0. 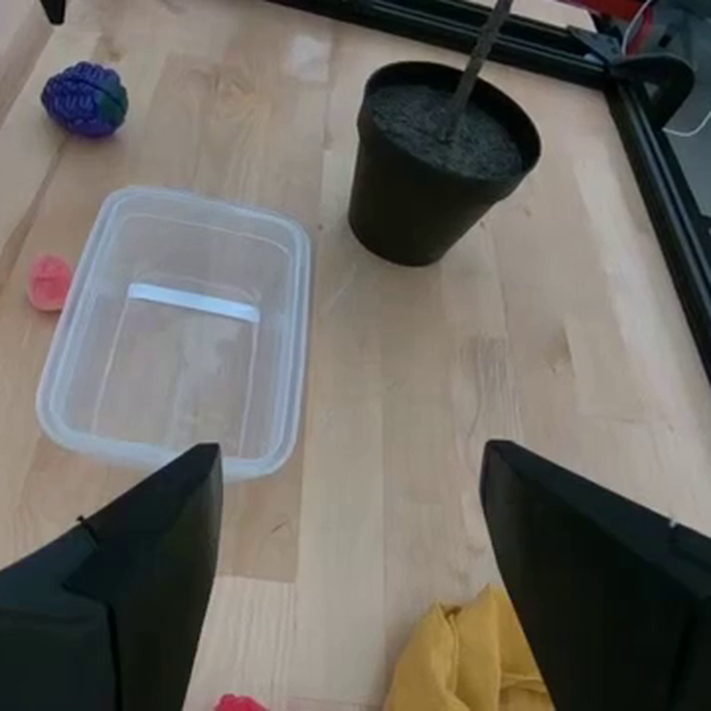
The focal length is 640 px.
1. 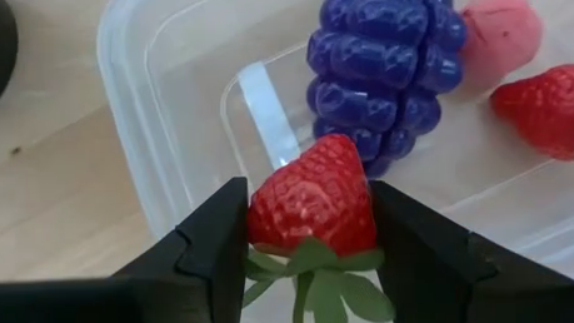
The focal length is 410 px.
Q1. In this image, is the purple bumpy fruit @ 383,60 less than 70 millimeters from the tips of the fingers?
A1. Yep

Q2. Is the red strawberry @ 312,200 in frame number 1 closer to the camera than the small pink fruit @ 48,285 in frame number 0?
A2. Yep

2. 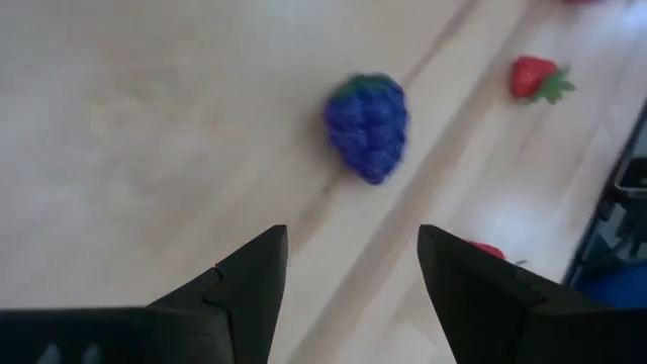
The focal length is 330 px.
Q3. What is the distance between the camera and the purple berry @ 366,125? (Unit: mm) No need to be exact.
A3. 167 millimeters

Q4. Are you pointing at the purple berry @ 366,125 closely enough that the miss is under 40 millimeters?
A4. Yep

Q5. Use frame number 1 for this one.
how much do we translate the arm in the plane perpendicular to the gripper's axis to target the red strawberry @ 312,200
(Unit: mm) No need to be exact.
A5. 3 millimeters to the left / 12 millimeters up

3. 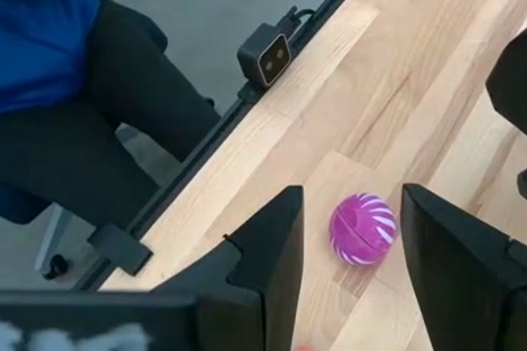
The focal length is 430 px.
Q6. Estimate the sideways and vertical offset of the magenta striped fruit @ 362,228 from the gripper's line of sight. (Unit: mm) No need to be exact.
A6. 30 millimeters to the right / 127 millimeters down

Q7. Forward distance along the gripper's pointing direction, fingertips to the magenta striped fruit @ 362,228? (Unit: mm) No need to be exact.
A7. 177 millimeters

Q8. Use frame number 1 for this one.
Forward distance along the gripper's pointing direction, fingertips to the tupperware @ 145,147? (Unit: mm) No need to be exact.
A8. 54 millimeters

